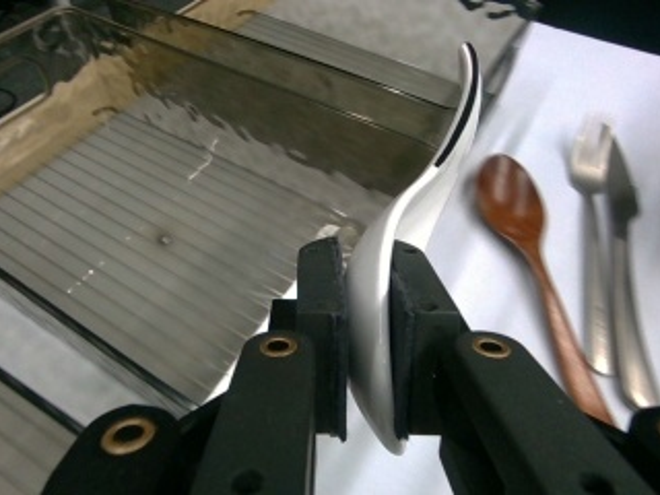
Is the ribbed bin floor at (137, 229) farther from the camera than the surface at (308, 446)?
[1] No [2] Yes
[2]
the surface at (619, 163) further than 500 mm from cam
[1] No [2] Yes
[1]
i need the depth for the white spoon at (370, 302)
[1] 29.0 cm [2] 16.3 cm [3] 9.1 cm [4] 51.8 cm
[3]
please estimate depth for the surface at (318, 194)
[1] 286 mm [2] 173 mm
[1]
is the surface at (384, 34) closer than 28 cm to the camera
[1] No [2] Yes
[1]
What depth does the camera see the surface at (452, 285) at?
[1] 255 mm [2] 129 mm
[1]
